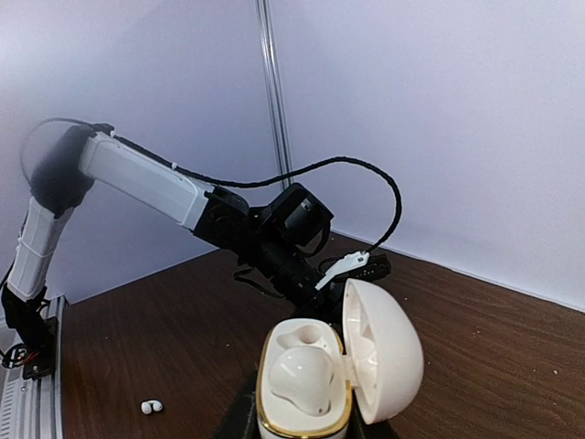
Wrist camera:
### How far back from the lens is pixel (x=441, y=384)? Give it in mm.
about 315 millimetres

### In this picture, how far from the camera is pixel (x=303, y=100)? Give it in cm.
about 80.5 centimetres

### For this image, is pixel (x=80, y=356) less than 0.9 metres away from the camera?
yes

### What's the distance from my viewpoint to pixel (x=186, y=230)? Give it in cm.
about 80.7 centimetres

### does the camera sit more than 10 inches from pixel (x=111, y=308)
yes

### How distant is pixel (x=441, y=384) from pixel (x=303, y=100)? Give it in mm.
about 736 millimetres

